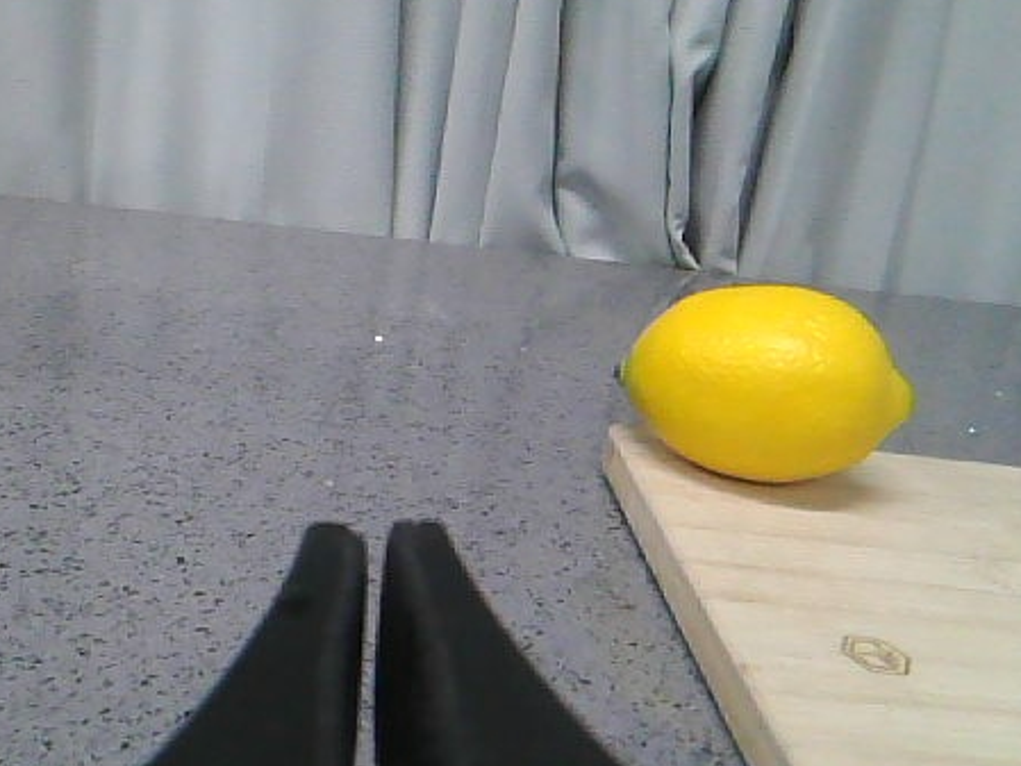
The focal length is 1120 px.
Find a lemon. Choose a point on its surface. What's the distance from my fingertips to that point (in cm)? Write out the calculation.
Where the fingertips would meet: pixel (373, 602), depth ~ 11.6 cm
Lemon: pixel (767, 380), depth ~ 35.5 cm
Ahead = object depth - fingertip depth = 35.5 - 11.6 = 23.9 cm
Right of the fingertips ~ 12.3 cm
Down from the fingertips ~ -0.3 cm
Total distance = sqrt(ahead**2 + right**2 + down**2) = sqrt(23.9**2 + 12.3**2 + (-0.3)**2) = 26.9 cm
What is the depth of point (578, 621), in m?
0.33
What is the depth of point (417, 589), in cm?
9.6
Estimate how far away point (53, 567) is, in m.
0.32
